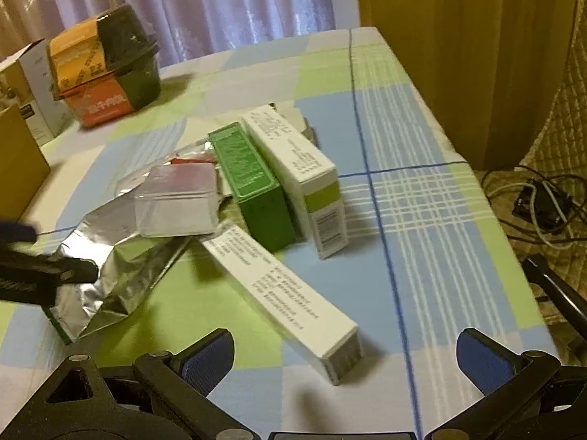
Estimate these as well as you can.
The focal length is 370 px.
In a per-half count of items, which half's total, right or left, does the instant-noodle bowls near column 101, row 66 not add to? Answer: right
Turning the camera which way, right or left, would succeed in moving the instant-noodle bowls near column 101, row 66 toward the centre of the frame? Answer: left
